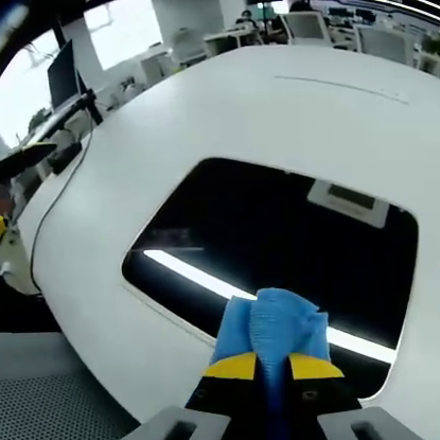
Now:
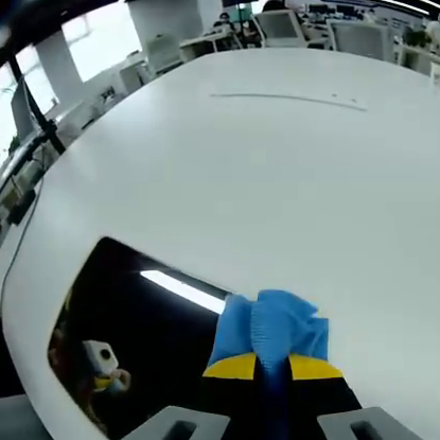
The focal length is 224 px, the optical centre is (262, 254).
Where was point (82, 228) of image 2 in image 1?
[171, 156]
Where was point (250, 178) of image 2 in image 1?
[341, 132]
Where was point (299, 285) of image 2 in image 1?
[397, 194]
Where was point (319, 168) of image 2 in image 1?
[387, 133]
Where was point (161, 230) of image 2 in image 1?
[277, 154]
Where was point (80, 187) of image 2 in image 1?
[153, 131]
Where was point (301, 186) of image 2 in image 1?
[379, 141]
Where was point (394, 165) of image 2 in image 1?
[434, 141]
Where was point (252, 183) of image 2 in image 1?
[344, 135]
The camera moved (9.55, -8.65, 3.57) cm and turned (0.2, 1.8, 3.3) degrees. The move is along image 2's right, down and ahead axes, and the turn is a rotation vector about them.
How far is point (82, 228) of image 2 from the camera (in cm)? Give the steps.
Match in image 1: (171, 156)
Lens distortion: too large to triangulate
Depth ≈ 21.4 cm
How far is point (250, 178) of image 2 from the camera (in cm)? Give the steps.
Match in image 1: (341, 132)
Lens distortion: too large to triangulate
Depth ≈ 20.9 cm
